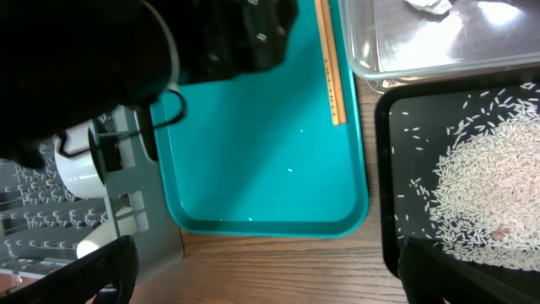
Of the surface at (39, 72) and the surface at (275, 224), the surface at (39, 72) is higher.
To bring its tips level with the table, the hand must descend 231 millimetres.
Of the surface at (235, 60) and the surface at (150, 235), the surface at (235, 60) is higher.
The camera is 310 millimetres above the table.
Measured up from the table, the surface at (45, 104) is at 244 millimetres.
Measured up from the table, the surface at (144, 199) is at 50 millimetres.
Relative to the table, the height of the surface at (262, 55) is 141 millimetres.
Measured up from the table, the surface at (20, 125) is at 251 millimetres.
